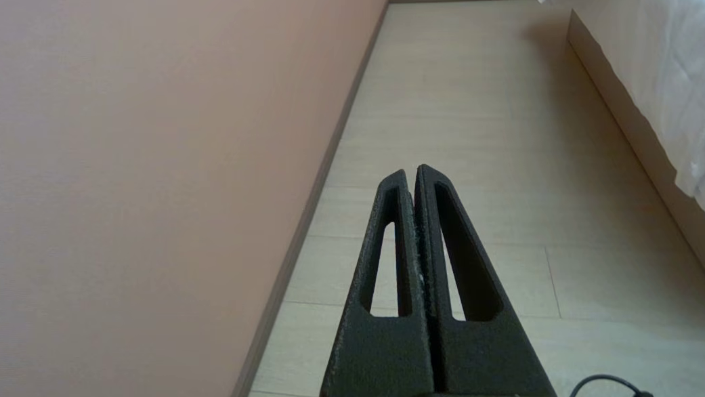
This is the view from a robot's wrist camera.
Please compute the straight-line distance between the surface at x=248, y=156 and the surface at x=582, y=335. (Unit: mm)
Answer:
~683 mm
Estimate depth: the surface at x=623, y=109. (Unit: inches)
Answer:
~48.5 in
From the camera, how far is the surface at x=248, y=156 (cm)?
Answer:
~77.6 cm
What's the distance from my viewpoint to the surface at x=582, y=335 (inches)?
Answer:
~30.7 in
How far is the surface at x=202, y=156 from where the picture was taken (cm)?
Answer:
~62.8 cm
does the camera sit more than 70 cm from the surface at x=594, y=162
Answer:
yep
